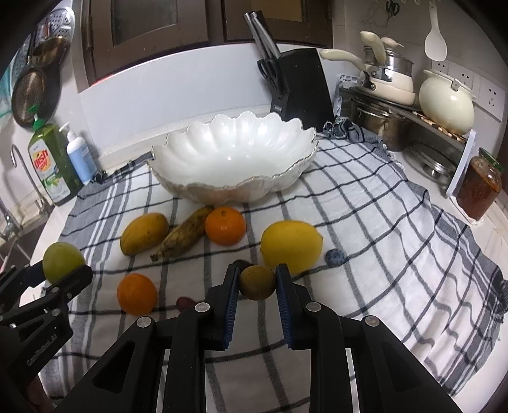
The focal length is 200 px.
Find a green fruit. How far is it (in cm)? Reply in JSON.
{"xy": [258, 281], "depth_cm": 10.6}
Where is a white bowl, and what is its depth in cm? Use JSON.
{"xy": [247, 157], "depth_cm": 36.9}
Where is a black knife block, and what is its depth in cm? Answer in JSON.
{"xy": [304, 98], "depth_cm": 38.3}
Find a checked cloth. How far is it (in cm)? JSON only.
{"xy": [415, 268], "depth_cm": 18.4}
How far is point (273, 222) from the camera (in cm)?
25.6
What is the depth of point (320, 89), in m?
0.377
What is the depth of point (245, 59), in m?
0.378
